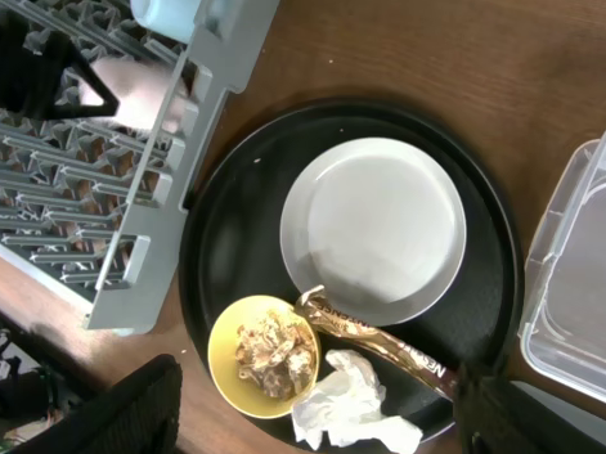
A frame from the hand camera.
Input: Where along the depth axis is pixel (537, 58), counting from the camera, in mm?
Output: About 391 mm.
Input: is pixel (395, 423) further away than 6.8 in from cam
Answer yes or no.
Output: Yes.
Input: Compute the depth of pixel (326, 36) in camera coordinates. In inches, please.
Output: About 18.5 in.
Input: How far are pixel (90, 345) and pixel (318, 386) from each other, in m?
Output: About 0.350 m.
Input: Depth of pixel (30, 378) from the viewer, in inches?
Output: About 20.7 in.
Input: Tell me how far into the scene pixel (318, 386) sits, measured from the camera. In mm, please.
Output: About 369 mm.
